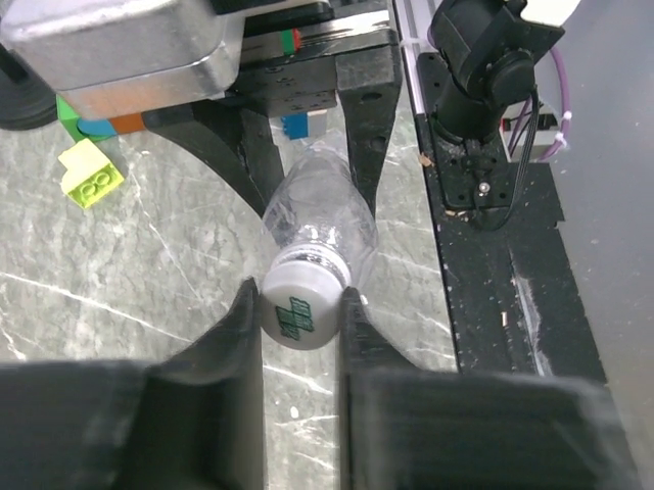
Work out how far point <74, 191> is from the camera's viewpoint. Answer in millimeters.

About 361 mm

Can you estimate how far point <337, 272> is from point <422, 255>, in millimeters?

About 236 mm

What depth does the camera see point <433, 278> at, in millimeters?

About 355 mm

